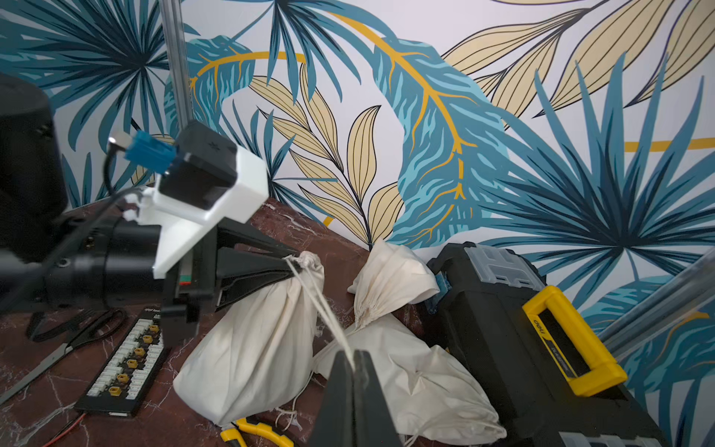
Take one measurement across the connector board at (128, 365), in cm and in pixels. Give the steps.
Actual size ≈ 7.4 cm
Endpoints: (112, 354), (152, 383)
Size in the image = √((152 - 112)² + (383 - 354)²) = 49 px
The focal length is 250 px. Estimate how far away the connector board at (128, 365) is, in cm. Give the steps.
Distance = focal length × actual size / size in the image = 250 × 7.4 / 49 = 37.8 cm
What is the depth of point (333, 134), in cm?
61.4
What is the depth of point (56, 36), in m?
0.49
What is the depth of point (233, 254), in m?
0.19
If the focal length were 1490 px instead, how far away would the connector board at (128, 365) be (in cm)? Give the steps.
Distance = focal length × actual size / size in the image = 1490 × 7.4 / 49 = 225.0 cm
